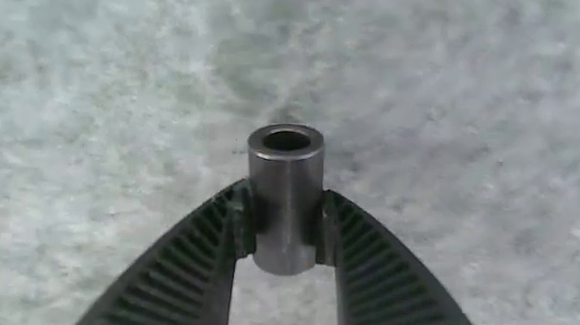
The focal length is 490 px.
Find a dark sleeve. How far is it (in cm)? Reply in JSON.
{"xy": [284, 173], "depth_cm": 11.2}
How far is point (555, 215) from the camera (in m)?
0.14
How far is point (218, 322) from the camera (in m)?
0.09
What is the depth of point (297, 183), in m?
0.11
